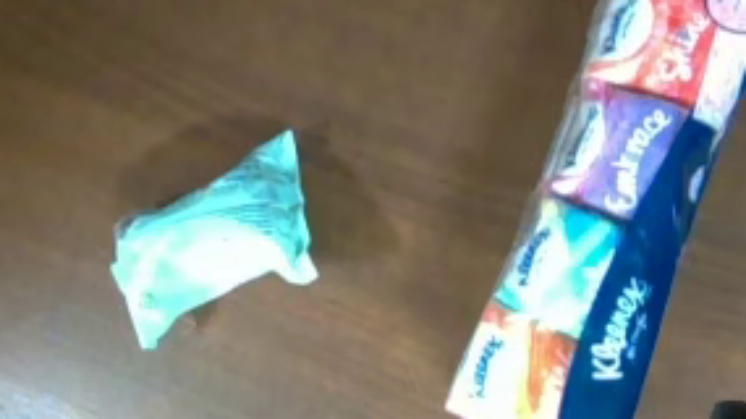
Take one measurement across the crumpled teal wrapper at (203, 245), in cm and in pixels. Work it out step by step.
True size ≈ 10.9 cm
Edges: (116, 283), (304, 203)
Size in the image = sqrt((304 - 116)^2 + (283 - 203)^2) = 204 px
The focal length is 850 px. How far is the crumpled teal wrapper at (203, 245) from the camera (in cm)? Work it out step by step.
Depth = focal length * true size / size in the image = 850 * 10.9 / 204 = 45.4 cm
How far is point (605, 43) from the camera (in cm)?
38.0
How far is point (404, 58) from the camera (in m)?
0.462
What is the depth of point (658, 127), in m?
0.359
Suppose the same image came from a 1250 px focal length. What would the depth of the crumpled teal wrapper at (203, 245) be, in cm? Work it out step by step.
Depth = focal length * true size / size in the image = 1250 * 10.9 / 204 = 66.8 cm
